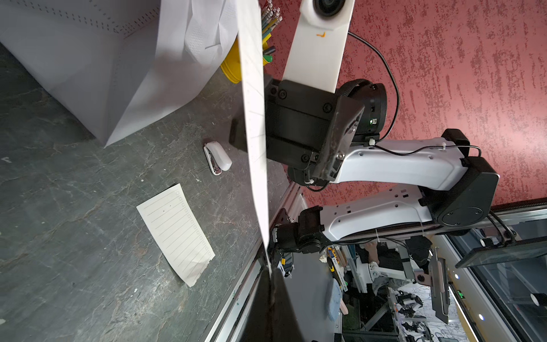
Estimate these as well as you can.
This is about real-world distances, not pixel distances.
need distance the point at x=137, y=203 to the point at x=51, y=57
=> About 16.3 centimetres apart.
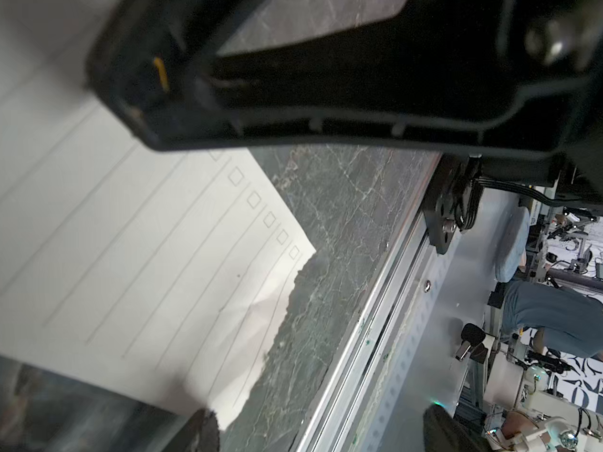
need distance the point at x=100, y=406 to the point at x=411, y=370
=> About 27.5 centimetres apart.
